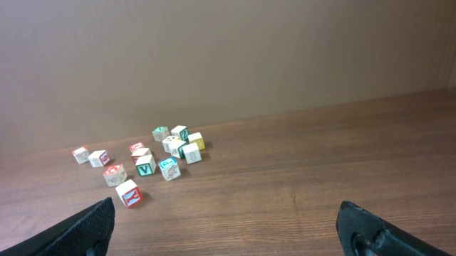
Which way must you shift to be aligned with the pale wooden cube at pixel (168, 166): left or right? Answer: left
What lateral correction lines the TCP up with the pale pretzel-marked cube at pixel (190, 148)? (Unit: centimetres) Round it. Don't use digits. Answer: left seven centimetres
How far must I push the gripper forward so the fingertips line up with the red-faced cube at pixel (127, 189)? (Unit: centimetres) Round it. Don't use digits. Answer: twenty-three centimetres
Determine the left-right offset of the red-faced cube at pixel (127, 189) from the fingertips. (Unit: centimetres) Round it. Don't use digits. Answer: left seventeen centimetres
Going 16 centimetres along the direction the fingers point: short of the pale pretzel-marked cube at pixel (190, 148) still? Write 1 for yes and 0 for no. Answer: 1
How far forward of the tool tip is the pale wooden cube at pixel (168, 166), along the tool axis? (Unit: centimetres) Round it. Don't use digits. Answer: twenty-nine centimetres
